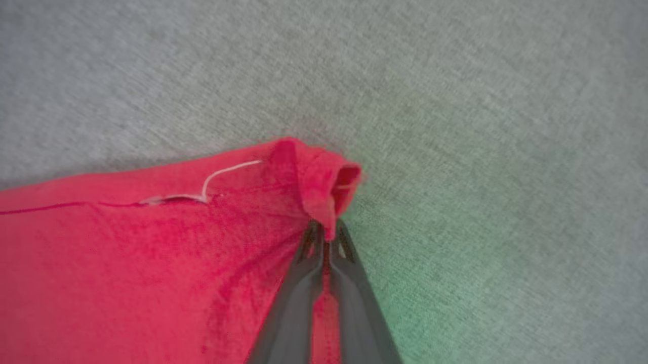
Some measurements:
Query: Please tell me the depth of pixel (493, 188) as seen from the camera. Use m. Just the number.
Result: 0.086
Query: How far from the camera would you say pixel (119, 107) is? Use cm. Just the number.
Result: 9.0
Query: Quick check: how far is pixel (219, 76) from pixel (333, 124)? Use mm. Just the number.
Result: 44
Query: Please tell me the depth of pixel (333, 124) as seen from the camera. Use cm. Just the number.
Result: 8.9
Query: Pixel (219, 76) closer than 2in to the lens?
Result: No
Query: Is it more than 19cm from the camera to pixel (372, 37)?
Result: No
